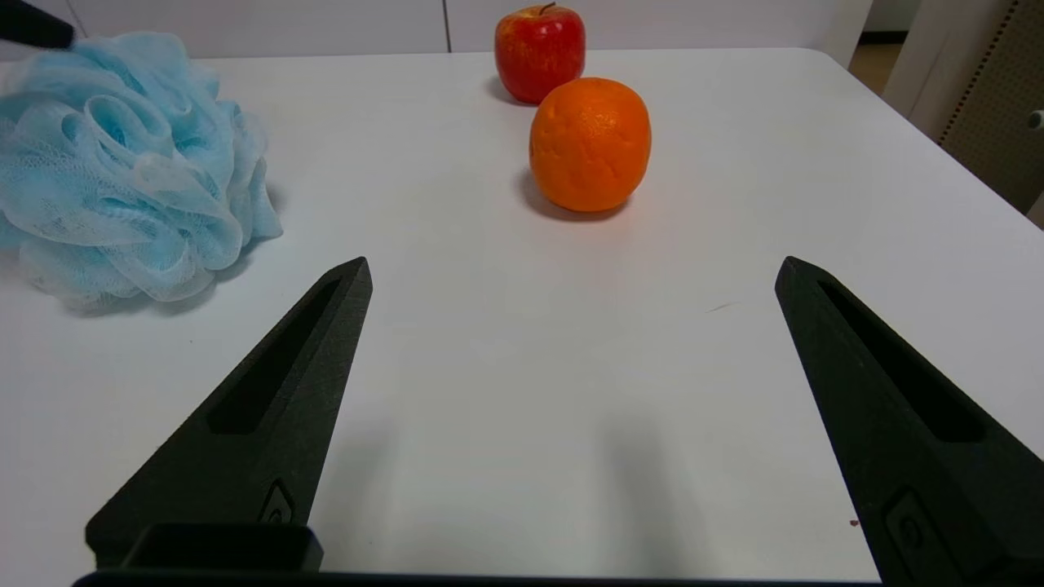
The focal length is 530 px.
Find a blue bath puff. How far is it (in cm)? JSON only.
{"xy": [134, 174], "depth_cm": 23.6}
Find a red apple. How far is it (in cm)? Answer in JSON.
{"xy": [538, 50], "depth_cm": 42.7}
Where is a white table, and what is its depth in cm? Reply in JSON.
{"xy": [506, 391], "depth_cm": 23.4}
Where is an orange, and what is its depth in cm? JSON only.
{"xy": [590, 145], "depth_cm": 29.0}
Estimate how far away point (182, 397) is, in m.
0.236
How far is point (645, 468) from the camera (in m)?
0.205
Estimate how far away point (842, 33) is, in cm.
56.5
